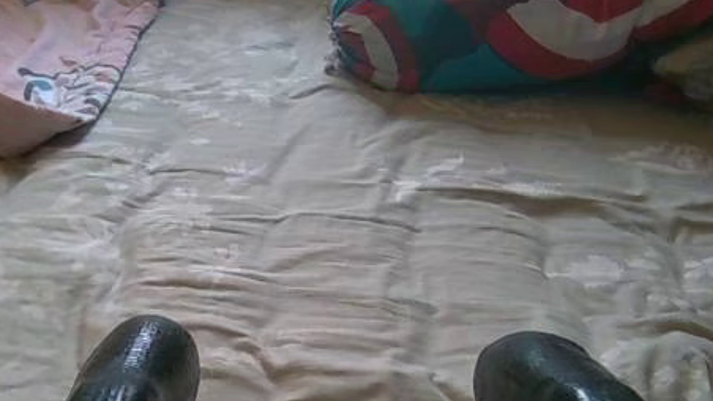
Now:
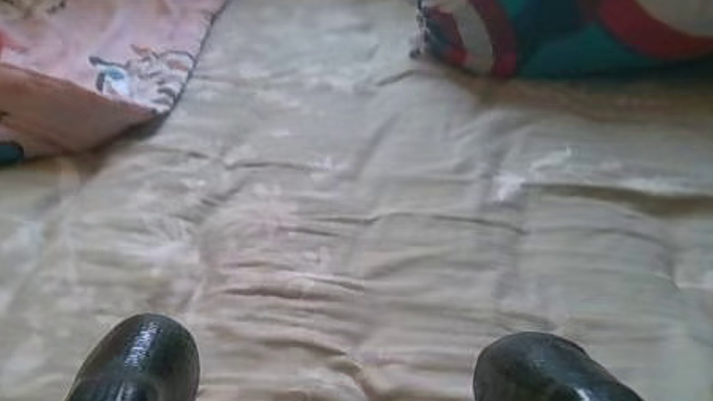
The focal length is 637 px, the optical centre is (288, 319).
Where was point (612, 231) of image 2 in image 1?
[493, 228]
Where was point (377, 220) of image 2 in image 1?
[285, 219]
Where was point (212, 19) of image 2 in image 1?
[139, 34]
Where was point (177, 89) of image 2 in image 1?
[103, 99]
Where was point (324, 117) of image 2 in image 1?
[241, 127]
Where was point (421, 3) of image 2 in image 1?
[334, 24]
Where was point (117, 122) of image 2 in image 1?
[44, 130]
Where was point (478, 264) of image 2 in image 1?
[372, 257]
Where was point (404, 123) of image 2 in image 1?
[315, 133]
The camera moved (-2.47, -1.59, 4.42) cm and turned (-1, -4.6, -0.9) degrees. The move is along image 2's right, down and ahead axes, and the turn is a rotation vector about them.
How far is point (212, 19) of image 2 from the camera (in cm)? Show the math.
Match in image 1: (139, 34)
Lens distortion: small
Without the rotation = (139, 34) rotated by (1, 4.6, 0.9) degrees = (196, 23)
Disparity in x = 196 - 212 = -16 px
Pixels from centre = 196 - 288 = -92 px
Depth = (focal length * move right - pixels from centre * move ahead) / disparity = (637 * (-2.47) - (-92) * 4.42) / (-16) = (-1573.39 - (-406.64)) / (-16) = -1166.75 / (-16) = 72.9 cm
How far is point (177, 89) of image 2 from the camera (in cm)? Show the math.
Match in image 1: (103, 99)
Lens distortion: small
Without the rotation = (103, 99) rotated by (1, 4.6, 0.9) degrees = (160, 88)
Disparity in x = 160 - 177 = -17 px
Pixels from centre = 160 - 288 = -128 px
Depth = (focal length * move right - pixels from centre * move ahead) / disparity = (637 * (-2.47) - (-128) * 4.42) / (-17) = (-1573.39 - (-565.76)) / (-17) = -1007.63 / (-17) = 59.3 cm
